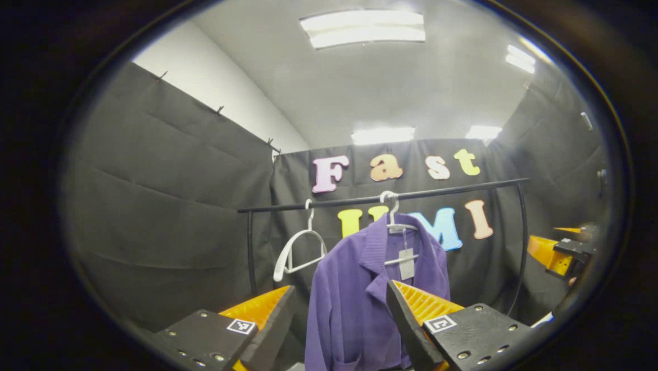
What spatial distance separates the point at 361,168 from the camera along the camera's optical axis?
1.292 meters

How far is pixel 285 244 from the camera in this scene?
1.131 meters

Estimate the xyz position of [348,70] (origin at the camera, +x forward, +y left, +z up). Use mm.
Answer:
(1747, -211, 1594)

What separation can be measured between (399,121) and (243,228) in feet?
8.740

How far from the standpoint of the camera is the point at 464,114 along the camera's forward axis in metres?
1.955

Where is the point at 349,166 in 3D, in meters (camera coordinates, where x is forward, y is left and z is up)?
(1.333, -0.151, 0.164)

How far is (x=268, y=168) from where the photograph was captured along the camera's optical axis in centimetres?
147.6

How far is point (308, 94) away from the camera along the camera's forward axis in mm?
2192

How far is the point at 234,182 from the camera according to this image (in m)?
1.077

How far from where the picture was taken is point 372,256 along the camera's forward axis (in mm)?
320

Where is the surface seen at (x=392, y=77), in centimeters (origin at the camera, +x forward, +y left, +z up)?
(175.3, -76.4, 153.1)

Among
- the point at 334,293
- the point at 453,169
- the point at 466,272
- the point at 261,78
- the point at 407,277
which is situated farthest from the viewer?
the point at 261,78

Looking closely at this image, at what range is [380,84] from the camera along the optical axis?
190.3 cm

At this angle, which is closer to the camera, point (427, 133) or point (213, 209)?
point (213, 209)

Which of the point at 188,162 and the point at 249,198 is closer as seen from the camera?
the point at 188,162

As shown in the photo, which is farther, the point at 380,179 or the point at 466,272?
the point at 380,179

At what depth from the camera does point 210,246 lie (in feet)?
2.532

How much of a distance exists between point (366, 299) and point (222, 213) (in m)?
0.953

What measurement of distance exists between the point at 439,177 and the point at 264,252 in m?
1.307

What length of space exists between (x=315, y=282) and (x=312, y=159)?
4.081ft

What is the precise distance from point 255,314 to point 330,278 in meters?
0.260

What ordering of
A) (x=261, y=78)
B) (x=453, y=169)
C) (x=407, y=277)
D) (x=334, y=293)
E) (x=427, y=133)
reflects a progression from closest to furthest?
(x=334, y=293) < (x=407, y=277) < (x=453, y=169) < (x=261, y=78) < (x=427, y=133)

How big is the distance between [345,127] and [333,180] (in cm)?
188.5
